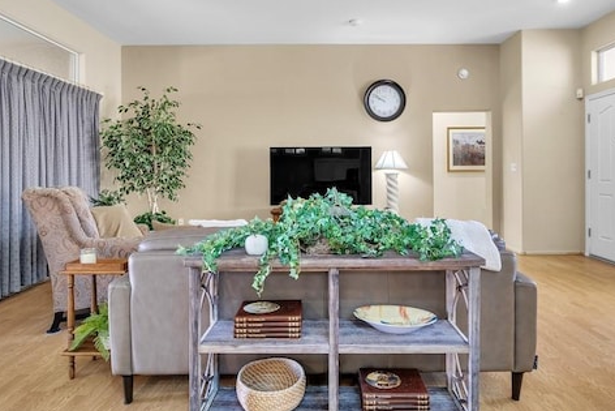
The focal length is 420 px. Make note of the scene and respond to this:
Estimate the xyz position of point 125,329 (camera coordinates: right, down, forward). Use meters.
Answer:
(-0.82, 0.55, 1.96)

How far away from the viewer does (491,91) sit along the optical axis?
5.77 meters

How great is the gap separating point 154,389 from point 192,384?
71 centimetres

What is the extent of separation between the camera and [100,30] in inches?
204

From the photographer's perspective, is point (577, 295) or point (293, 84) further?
point (293, 84)

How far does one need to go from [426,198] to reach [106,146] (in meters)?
4.25

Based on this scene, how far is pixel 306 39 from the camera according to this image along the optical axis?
5500 millimetres

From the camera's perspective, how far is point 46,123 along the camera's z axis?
4.26 metres

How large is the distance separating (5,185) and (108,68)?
248cm

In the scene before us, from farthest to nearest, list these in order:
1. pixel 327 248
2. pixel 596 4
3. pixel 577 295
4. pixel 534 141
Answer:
1. pixel 534 141
2. pixel 596 4
3. pixel 577 295
4. pixel 327 248

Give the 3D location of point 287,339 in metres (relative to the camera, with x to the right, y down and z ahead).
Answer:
(-0.07, 0.50, 1.62)

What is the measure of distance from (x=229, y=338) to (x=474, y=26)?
4900mm

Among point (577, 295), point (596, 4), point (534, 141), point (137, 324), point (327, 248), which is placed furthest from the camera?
point (534, 141)

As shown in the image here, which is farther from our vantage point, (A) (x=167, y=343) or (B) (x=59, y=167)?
(B) (x=59, y=167)

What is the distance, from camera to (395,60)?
5.72 meters

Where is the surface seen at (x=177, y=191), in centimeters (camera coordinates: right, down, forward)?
(-178, -21, 587)

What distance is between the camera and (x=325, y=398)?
1.82 metres

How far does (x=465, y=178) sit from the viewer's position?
700 cm

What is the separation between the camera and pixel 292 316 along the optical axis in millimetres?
1641

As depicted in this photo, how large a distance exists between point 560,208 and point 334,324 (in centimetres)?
486

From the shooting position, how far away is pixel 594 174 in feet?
16.4

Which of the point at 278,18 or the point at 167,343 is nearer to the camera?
the point at 167,343

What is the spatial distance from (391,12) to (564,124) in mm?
2647
